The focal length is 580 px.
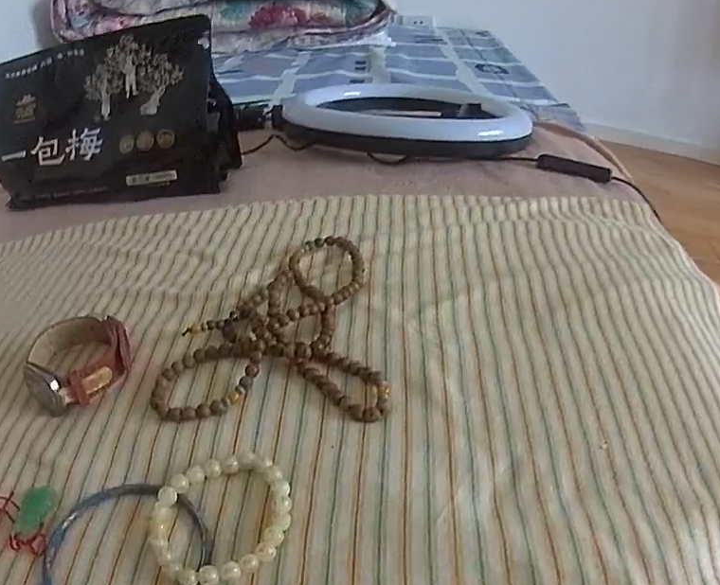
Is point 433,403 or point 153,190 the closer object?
point 433,403

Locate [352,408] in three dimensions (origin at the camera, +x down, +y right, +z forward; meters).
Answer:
(0.051, -0.003, 0.251)

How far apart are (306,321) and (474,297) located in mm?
94

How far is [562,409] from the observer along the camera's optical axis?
0.256m

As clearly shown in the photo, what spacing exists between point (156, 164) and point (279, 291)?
0.232 m

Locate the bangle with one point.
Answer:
(58, 539)

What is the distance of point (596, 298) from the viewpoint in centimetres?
32.6

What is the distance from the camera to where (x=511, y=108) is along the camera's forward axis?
602 mm

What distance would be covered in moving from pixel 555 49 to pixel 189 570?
174.2 cm

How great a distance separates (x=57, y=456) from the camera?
234 millimetres

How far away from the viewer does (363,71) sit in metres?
0.944

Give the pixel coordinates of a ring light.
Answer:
[404,124]

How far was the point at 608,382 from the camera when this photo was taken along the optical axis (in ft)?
0.890

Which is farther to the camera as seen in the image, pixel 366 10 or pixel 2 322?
pixel 366 10

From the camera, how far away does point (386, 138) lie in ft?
1.629

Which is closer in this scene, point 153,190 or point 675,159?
point 153,190

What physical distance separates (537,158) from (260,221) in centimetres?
26.9

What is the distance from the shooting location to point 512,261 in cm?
35.8

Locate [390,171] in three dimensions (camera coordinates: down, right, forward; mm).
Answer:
(-105, 26, 496)
